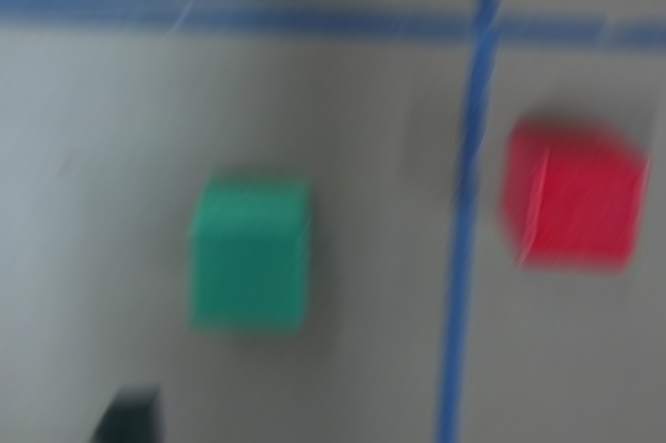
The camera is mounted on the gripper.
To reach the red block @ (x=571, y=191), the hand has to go right.
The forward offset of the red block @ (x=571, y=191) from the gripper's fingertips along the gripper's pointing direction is 254 mm.
